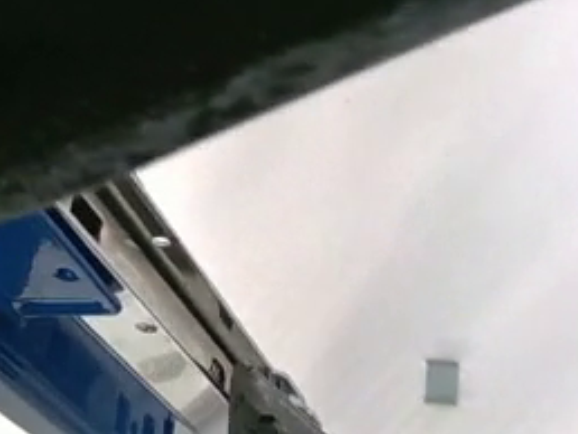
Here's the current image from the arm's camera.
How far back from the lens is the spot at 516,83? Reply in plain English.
The spot at 516,83 has a depth from the camera of 30.4 cm.
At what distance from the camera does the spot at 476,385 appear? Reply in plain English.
In camera coordinates, the spot at 476,385 has a depth of 27.7 cm.
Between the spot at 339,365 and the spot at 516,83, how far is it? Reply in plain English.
The Euclidean distance from the spot at 516,83 to the spot at 339,365 measures 10.8 cm.
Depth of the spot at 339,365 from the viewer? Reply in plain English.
The camera is separated from the spot at 339,365 by 28.6 cm.
